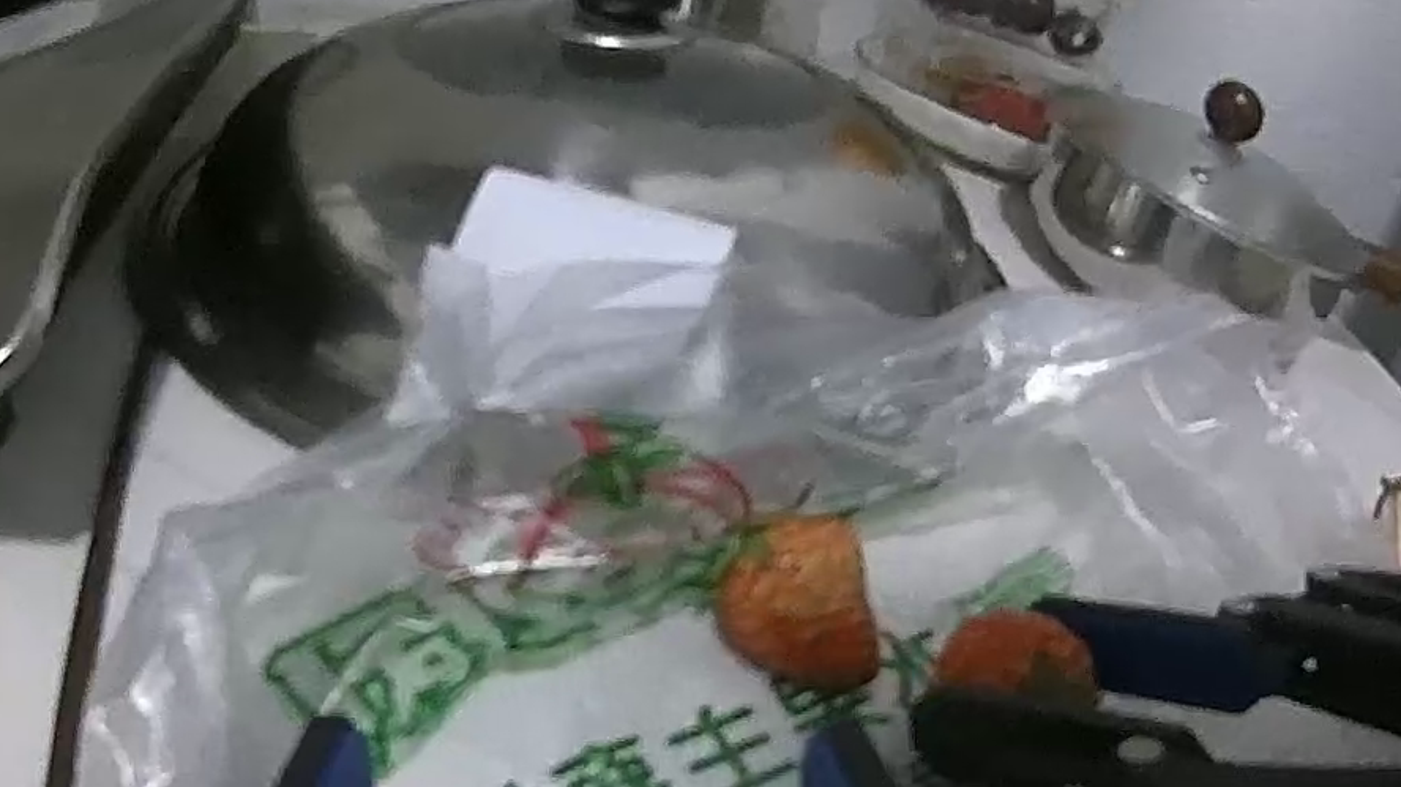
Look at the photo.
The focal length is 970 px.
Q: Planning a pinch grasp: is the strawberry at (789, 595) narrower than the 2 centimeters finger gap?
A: nope
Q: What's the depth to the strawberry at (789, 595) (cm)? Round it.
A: 19 centimeters
